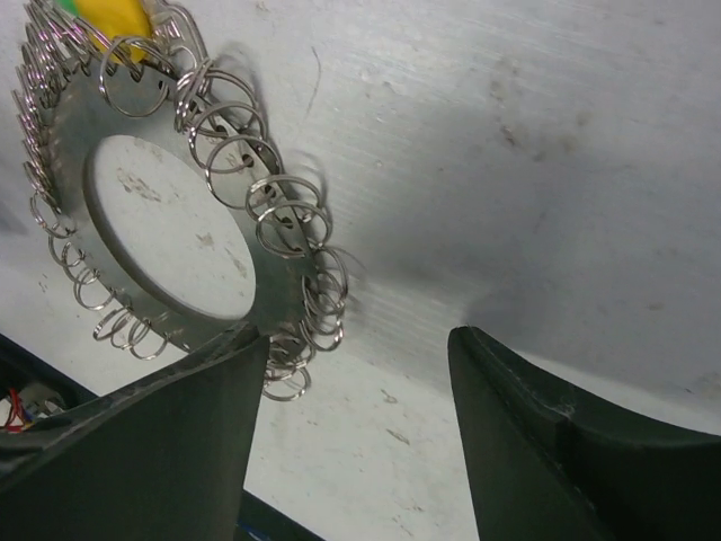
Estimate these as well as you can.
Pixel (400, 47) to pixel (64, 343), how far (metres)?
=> ~0.325 metres
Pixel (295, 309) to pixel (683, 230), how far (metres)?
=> ~0.127 metres
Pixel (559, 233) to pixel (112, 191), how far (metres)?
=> ~0.175 metres
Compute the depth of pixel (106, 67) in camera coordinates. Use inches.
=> ~6.3 inches
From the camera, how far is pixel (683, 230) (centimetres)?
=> ~10.7 centimetres
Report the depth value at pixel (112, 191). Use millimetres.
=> ~203 millimetres
